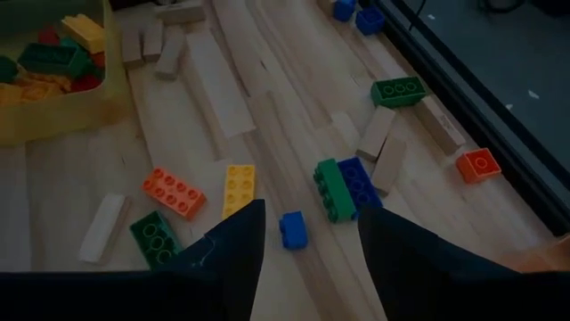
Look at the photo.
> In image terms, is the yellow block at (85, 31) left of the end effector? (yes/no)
Yes
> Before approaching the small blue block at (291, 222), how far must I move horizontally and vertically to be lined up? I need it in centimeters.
0.7 centimetres to the left, 10.2 centimetres down
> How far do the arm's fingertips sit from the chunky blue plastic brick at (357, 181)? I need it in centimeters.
About 22.0 centimetres
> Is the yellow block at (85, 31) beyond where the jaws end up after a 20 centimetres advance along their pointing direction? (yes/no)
Yes
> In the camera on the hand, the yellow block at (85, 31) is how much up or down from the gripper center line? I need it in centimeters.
8.4 centimetres up
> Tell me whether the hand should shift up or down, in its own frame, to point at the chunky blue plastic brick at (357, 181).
Down
